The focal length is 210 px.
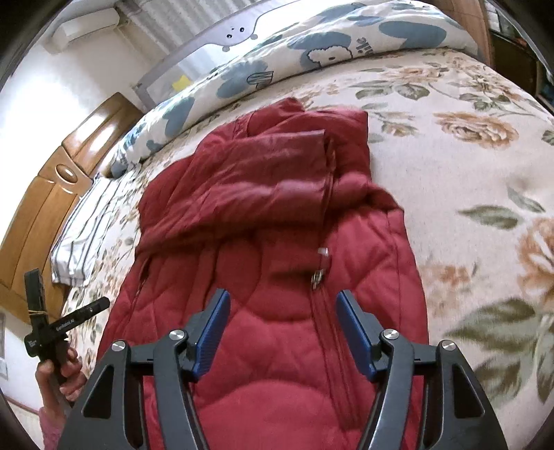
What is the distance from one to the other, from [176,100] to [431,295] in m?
1.174

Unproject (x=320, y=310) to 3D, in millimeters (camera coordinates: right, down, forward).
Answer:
(34, 64, 178)

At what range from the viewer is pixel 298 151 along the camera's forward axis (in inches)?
9.09

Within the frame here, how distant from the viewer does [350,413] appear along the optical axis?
11.4 centimetres

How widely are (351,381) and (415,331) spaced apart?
0.199 feet

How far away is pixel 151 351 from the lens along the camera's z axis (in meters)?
0.067

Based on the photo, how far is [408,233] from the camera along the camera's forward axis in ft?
0.654

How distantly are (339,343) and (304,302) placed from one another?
50 millimetres

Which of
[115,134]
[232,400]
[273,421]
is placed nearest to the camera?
[273,421]

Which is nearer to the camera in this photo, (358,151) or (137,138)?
(358,151)

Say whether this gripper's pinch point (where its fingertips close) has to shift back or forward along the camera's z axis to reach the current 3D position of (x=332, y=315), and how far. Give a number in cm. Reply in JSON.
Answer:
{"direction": "forward", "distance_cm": 4.1}

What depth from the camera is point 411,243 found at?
0.192 metres

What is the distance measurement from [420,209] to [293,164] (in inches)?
6.17

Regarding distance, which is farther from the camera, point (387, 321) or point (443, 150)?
point (443, 150)

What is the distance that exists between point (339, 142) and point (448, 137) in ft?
0.648

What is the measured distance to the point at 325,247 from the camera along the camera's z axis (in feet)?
0.679

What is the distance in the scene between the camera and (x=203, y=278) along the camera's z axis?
0.250m

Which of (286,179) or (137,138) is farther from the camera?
(137,138)

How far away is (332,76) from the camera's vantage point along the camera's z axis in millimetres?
499

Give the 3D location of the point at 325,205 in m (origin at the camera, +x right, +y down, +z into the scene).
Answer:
(0.044, -0.032, 0.210)

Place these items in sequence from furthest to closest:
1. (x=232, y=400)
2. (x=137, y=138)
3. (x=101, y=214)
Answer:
(x=137, y=138) > (x=101, y=214) > (x=232, y=400)

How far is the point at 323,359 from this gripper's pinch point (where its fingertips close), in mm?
73

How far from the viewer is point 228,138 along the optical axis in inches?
16.34

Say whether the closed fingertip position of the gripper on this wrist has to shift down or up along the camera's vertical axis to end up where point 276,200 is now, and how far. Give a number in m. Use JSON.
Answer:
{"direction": "up", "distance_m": 0.074}

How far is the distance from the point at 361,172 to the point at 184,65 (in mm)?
1670

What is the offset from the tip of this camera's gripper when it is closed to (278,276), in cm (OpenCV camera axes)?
(-0.4, 0.1, 7.5)

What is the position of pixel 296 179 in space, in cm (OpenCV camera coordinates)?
(1.6, -6.3, 22.5)
